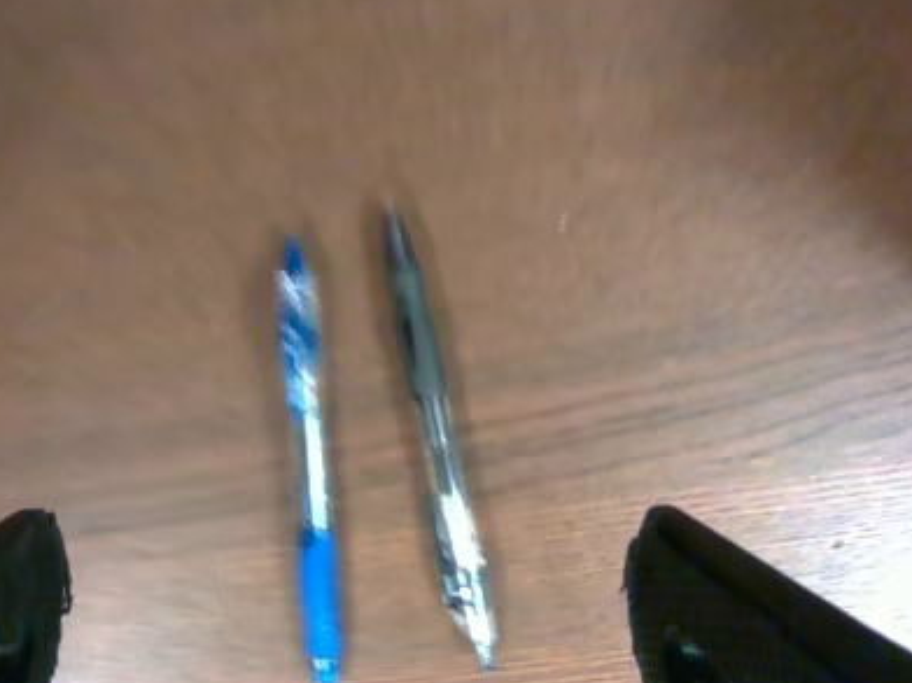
Query: From the camera's view, the space between the blue pen at (299, 315) and the grey pen at (456, 525) lies on which side of the grey pen at (456, 525), right or left?
Result: left
Query: Suppose a hand passes sideways just in front of the lens, blocking the blue pen at (299, 315) earlier than the grey pen at (456, 525). From which side, left or right, did it enter?
Result: left
